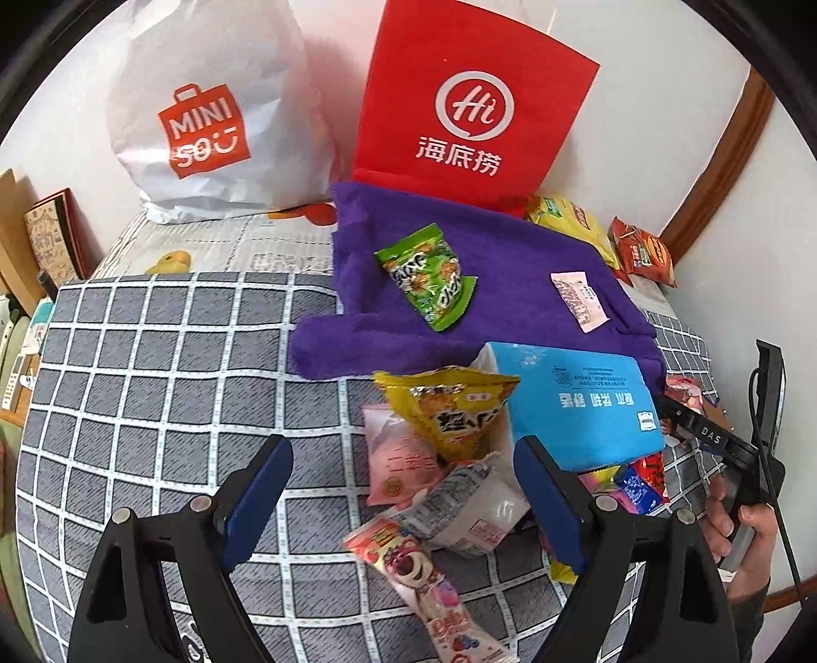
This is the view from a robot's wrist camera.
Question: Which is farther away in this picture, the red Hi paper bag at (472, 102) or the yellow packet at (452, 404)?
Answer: The red Hi paper bag sits farther back.

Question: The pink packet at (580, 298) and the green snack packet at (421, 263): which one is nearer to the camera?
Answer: The green snack packet is closer.

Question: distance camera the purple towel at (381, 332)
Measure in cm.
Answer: Around 19.2 centimetres.

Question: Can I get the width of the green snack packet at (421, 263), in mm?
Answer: About 52 millimetres, judging by the image.

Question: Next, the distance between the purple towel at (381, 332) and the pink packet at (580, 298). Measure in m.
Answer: ~0.245 metres

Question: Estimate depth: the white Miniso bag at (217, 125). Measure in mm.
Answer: Estimated at 191 millimetres.

